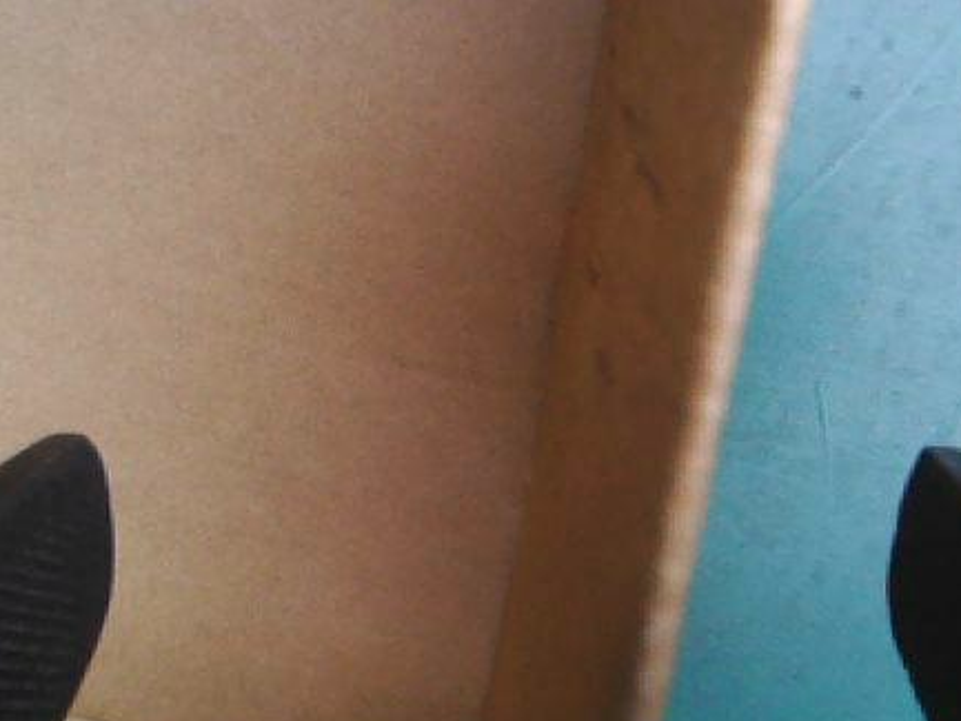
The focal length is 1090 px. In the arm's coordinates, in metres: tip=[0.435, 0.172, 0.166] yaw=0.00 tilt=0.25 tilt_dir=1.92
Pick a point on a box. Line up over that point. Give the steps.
Box: pixel (296, 136)
Going straight down, the gripper lands at: (533, 365)
Offset right in the image ≈ -0.042 m
Offset up in the image ≈ 0.039 m
Image right, in the arm's axes = (cos(yaw), sin(yaw)) = (cos(0.00), sin(0.00)) = (1.000, 0.000)
Image up, in the arm's axes = (-sin(yaw), cos(yaw)) = (0.000, 1.000)
Move = offset right × image right + offset up × image up = -0.042 × (1.000, 0.000) + 0.039 × (0.000, 1.000) = (-0.042, 0.039) m
New position = tip + move = (0.435, 0.172) + (-0.042, 0.039) = (0.393, 0.211) m
Distance to move = √((-0.042)² + 0.039²) = 0.057 m
Lined up to begin with (within 0.02 m)? 0.057 ≥ 0.02, so no
